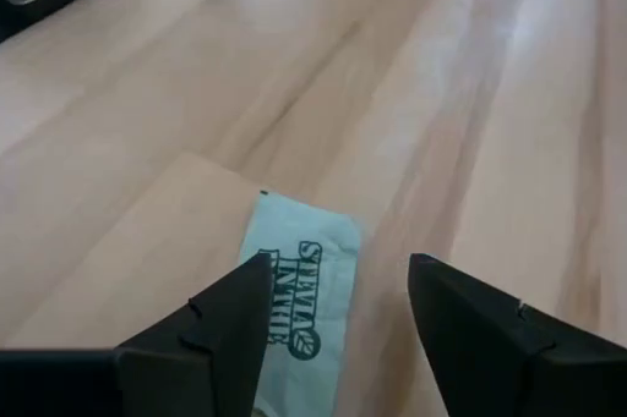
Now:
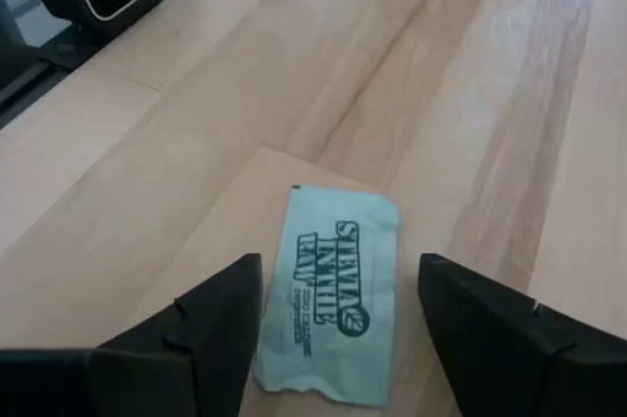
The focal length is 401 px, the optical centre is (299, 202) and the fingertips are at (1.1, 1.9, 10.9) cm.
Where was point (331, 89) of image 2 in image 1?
[261, 100]
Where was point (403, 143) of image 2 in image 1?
[328, 157]
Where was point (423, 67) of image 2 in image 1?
[353, 86]
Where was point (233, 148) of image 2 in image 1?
[153, 153]
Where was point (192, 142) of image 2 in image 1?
[108, 143]
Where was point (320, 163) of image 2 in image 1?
[243, 173]
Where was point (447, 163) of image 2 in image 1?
[369, 178]
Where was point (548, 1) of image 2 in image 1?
[473, 33]
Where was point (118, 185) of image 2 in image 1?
[20, 182]
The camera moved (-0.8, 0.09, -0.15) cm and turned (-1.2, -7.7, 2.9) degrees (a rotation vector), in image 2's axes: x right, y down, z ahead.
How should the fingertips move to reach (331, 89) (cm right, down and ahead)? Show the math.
Match in image 1: (261, 100)
Lens distortion: small
Corrected for the turn = (261, 100) rotated by (1.2, 7.7, -2.9) degrees = (310, 92)
Disparity in x = 310 - 331 = -21 px
Pixels from centre = 310 - 299 = 11 px
Depth = (focal length × move right - pixels from centre × move ahead) / disparity = (401 × (-0.8) - 11 × (-0.15)) / (-21) = (-320.8 - (-1.65)) / (-21) = -319.15 / (-21) = 15.2 cm
Right of the camera = (x - centre x) × depth / focal length = (331 - 299) × 15.2 / 401 = 1.2 cm
Down from the camera = (y - centre y) × depth / focal length = (89 - 202) × 15.2 / 401 = -4.3 cm
From the fingertips = (right, down, depth) - fingertips = (1.2, -4.3, 15.2) - (1.1, 1.9, 10.9) = (0.1, -6.2, 4.3) cm
Between the fingers? no
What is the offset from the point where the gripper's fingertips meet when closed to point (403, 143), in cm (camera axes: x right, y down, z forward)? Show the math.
Match in image 1: (328, 157)
Lens distortion: small
Corrected for the turn = (328, 157) rotated by (1.2, 7.7, -2.9) degrees = (381, 145)
Disparity in x = 381 - 403 = -22 px
Pixels from centre = 381 - 299 = 82 px
Depth = (focal length × move right - pixels from centre × move ahead) / disparity = (401 × (-0.8) - 82 × (-0.15)) / (-22) = (-320.8 - (-12.3)) / (-22) = -308.5 / (-22) = 14.0 cm
Right of the camera = (x - centre x) × depth / focal length = (403 - 299) × 14.0 / 401 = 3.6 cm
Down from the camera = (y - centre y) × depth / focal length = (143 - 202) × 14.0 / 401 = -2.1 cm
From the fingertips = (right, down, depth) - fingertips = (3.6, -2.1, 14.0) - (1.1, 1.9, 10.9) = (2.5, -4.0, 3.1) cm
Between the fingers? no
